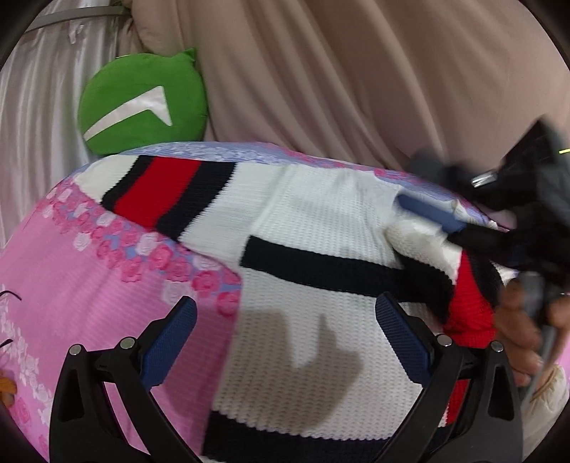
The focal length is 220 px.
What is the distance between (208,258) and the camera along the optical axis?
0.215 meters

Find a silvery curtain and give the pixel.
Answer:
(32, 107)

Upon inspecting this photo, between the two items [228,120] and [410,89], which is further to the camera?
[228,120]

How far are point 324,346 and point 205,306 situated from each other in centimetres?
10.9

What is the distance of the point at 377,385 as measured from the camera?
135 millimetres

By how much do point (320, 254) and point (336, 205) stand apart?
0.076 m

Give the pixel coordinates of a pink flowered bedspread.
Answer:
(89, 285)

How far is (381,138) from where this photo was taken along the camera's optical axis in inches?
14.42

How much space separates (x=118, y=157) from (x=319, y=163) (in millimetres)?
380

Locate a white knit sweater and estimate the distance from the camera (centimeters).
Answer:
[313, 220], 24.5 centimeters

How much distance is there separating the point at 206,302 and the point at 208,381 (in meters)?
0.073

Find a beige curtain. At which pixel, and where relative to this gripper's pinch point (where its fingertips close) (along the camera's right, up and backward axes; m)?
(338, 71), offset (0.093, 0.312, -0.161)

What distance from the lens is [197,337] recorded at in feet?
0.520

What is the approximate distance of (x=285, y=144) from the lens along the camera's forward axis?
1.428ft

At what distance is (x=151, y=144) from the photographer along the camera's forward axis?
0.368 metres

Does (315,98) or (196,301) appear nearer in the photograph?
(196,301)

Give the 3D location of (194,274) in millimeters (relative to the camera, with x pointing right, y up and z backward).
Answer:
(-88, -41, -200)

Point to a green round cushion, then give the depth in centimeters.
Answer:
[143,103], 31.7 centimeters

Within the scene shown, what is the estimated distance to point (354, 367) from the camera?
147 millimetres

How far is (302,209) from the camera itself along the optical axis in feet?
0.825

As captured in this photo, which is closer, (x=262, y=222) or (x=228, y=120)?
(x=262, y=222)

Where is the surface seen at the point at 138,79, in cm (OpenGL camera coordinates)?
(-29.9, 31.5, -28.9)
